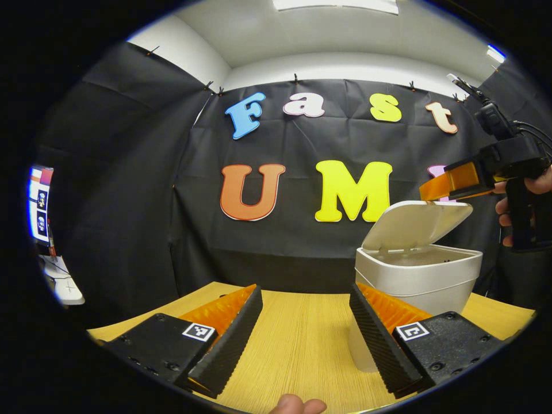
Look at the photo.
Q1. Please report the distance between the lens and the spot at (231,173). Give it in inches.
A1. 34.6

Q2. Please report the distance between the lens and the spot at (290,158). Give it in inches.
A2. 33.4

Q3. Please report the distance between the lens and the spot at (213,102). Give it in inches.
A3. 39.0

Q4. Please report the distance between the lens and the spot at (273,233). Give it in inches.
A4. 30.5

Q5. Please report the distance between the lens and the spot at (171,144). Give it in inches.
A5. 30.4

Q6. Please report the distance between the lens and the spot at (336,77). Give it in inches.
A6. 34.5

